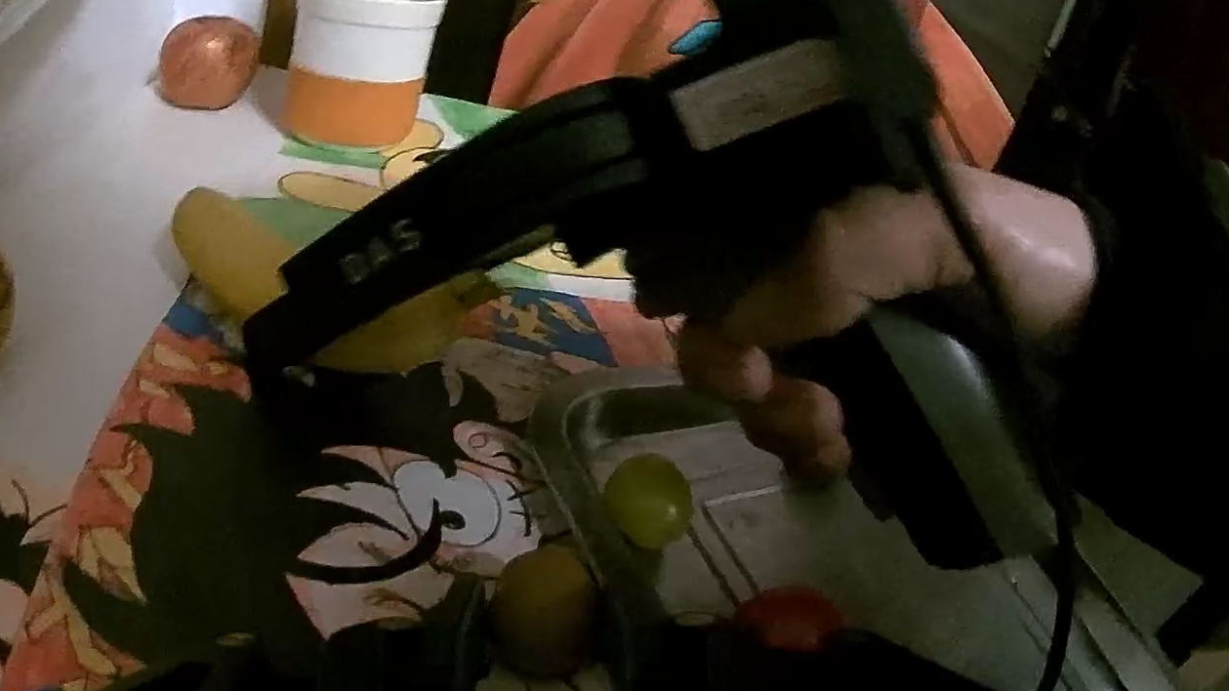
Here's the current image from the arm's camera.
> With the camera turned upside down around its lens axis, which side of the small brown round fruit seen at (543, 601) would the banana be on, left or right?
(A) left
(B) right
B
> When adding a border on one side to centre the banana, which side gets the border, right or left?
(A) right
(B) left
B
> Dragging the mouse pointer from the small brown round fruit seen at (543, 601) to the red fruit seen at (790, 616) in this image, which way would it move, right or left?
(A) right
(B) left
A
> If rows were numbered upward starting from the bottom edge, which of the red fruit seen at (790, 616) or the banana would be in a lower-numbered row?
(A) the red fruit
(B) the banana
A
